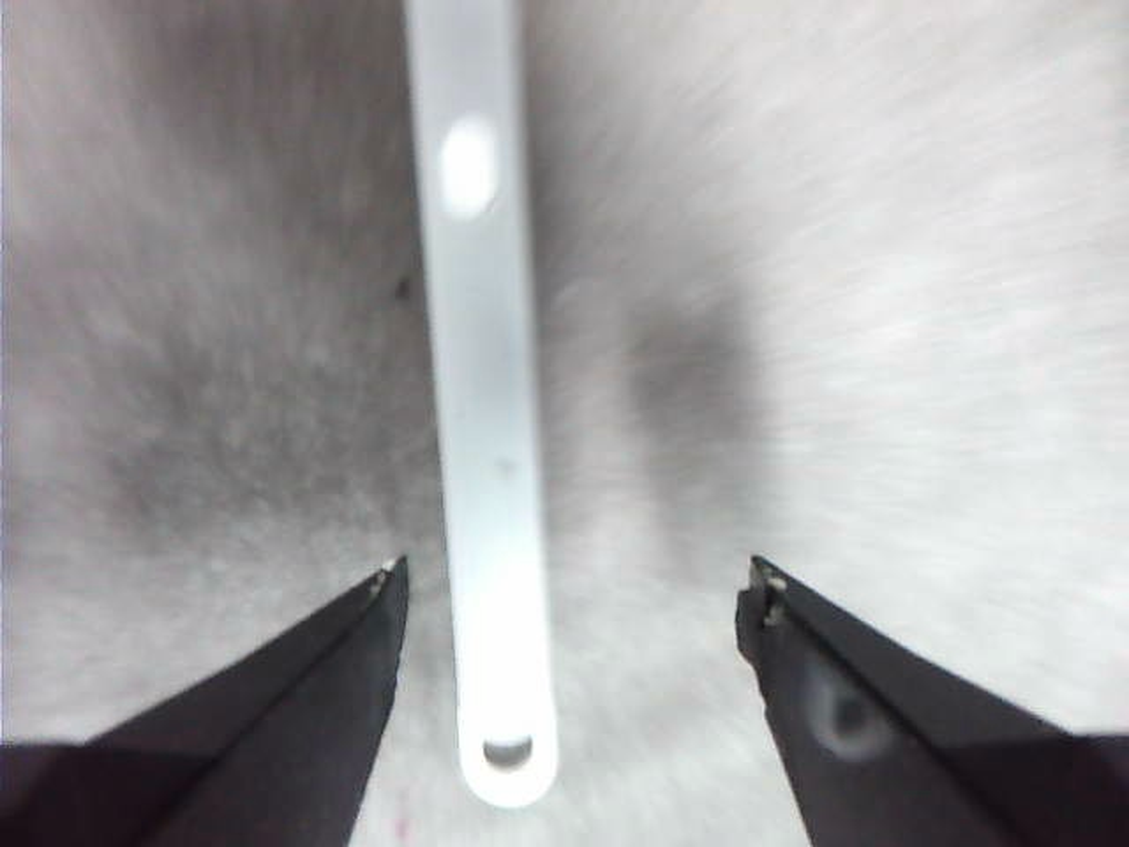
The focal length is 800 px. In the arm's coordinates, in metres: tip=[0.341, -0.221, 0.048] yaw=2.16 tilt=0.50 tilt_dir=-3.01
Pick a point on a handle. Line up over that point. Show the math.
Handle: pixel (485, 443)
Going straight down, the gripper lands at: (546, 571)
Error right in the picture: about -0.012 m
Error up in the picture: about 0.025 m
Picture right, in the arm's axes = (cos(yaw), sin(yaw)) = (cos(2.16), sin(2.16)) = (-0.556, 0.831)
Picture up, in the arm's axes = (-sin(yaw), cos(yaw)) = (-0.831, -0.556)
Move = error right * picture right + error up * picture up = -0.012 * (-0.556, 0.831) + 0.025 * (-0.831, -0.556) = (-0.014, -0.024) m
Target = tip + move = (0.341, -0.221) + (-0.014, -0.024) = (0.327, -0.245) m
Distance to move = sqrt((-0.014)^2 + (-0.024)^2) = 0.028 m
Lined up already (within 0.02 m)? 0.028 >= 0.02, so no
